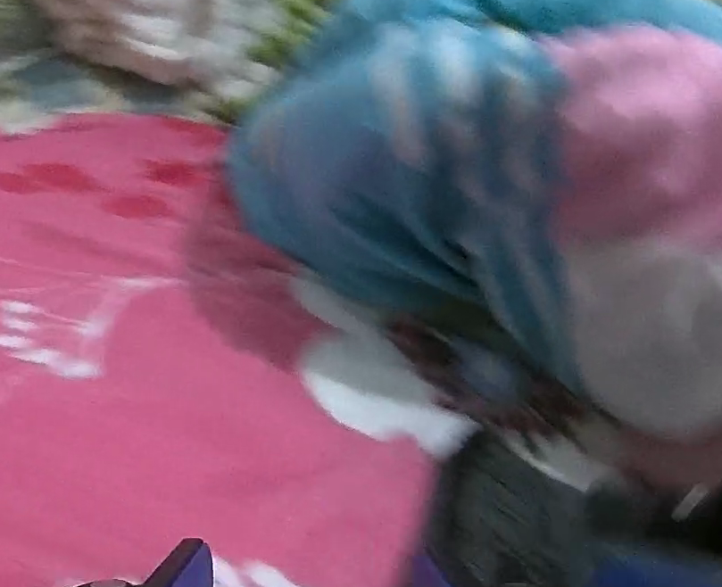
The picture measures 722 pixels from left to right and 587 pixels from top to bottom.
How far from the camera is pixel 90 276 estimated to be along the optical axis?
0.988 feet

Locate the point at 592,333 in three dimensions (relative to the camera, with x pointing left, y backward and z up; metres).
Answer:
(-0.109, -0.304, -0.016)

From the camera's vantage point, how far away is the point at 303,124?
0.999ft

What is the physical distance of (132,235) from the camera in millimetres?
359

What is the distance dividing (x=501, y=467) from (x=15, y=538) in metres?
0.21

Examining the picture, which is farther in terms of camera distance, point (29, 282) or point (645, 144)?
point (29, 282)

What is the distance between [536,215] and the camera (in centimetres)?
27.6

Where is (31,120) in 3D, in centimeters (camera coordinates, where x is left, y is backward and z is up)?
(23.6, -43.8, 13.5)

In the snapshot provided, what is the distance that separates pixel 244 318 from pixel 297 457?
0.319 feet

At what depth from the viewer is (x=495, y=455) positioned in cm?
30.1

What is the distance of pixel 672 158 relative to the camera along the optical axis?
0.815 ft

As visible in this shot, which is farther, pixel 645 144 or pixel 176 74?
pixel 176 74

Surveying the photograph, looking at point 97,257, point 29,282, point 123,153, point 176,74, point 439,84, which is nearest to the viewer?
point 439,84

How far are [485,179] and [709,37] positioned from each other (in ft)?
0.89

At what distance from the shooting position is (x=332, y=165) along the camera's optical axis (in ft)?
0.93

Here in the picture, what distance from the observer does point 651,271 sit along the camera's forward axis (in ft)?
0.90

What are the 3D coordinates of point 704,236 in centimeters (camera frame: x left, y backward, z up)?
(-14.8, -26.3, 2.9)

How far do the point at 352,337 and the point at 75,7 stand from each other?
0.36 m

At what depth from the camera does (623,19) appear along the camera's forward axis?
402 mm

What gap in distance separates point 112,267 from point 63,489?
157 millimetres

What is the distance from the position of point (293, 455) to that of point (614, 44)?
8.01 inches

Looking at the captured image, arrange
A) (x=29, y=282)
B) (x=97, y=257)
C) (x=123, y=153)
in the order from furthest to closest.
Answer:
(x=123, y=153), (x=97, y=257), (x=29, y=282)
